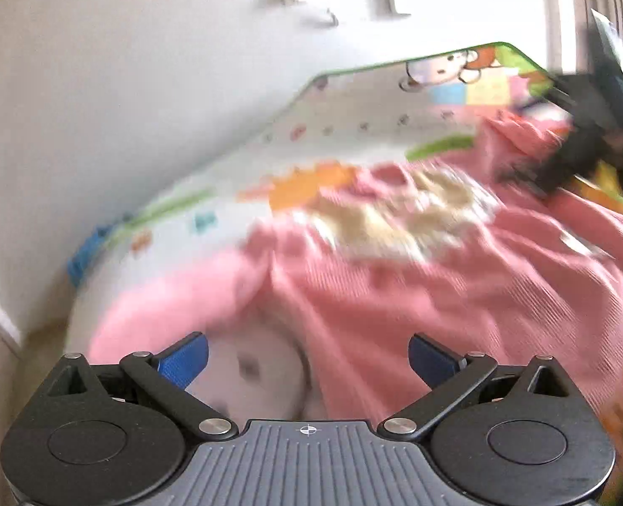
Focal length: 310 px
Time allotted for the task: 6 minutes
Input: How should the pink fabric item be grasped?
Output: Gently pinch a loose fold.
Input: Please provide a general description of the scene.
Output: A pink ribbed garment or cloth lies crumpled on a light-coloured surface printed with colourful cartoon designs, beside a pale wall. A dark gripper with two blue-padded fingers occupies the foreground, and another dark mechanical device is partly visible at the right.
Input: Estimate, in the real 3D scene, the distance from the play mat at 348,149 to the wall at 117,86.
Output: 69.7 cm.
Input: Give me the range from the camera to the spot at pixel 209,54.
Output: 74.6 cm.
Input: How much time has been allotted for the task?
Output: The time allotted for the task is 6 minutes.
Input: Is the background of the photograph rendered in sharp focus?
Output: No, the background appears soft and somewhat blurred.
